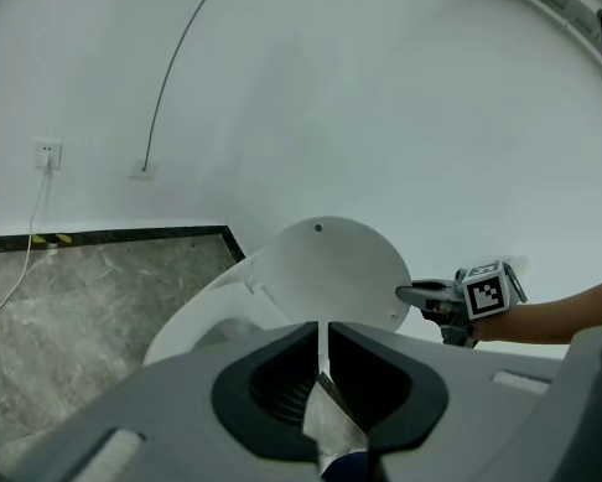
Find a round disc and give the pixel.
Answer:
[330, 265]

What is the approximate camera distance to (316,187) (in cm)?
90.3

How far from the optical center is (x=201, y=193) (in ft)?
2.941

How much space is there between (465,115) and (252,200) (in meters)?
1.190

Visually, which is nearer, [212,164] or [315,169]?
[212,164]

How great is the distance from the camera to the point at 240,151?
32.45 inches

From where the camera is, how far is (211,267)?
1062 millimetres

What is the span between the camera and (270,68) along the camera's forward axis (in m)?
0.533

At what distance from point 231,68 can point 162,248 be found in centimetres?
88.6

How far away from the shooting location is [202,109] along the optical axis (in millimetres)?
545

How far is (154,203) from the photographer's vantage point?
74.3cm

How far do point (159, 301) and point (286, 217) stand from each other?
73.7 centimetres

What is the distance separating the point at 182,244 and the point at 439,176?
1343 mm

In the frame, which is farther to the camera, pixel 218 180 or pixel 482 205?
pixel 218 180

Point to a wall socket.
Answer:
(47, 154)

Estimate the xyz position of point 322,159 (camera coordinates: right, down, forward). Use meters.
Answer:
(0.101, -0.404, 0.867)

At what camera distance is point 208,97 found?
516 millimetres

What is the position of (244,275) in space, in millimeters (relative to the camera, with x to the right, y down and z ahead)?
(-176, 108, 575)

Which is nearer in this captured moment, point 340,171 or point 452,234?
point 452,234
